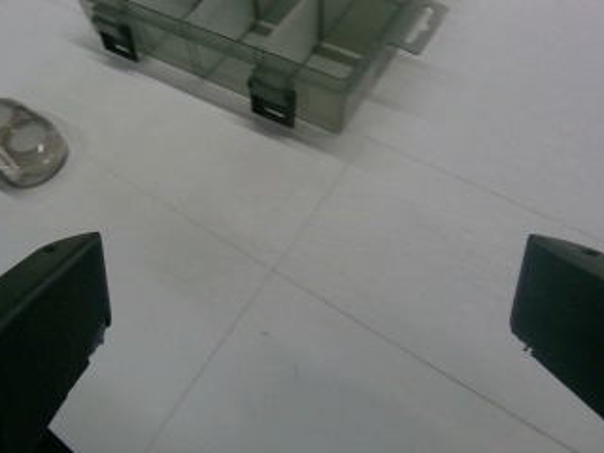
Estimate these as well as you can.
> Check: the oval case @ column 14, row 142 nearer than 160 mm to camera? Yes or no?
no
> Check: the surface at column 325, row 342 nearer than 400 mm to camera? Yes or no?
yes
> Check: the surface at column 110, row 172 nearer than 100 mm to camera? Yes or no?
no
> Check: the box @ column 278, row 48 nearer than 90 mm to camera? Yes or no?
no
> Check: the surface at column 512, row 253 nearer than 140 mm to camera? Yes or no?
no
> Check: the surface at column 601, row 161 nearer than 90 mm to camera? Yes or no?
no
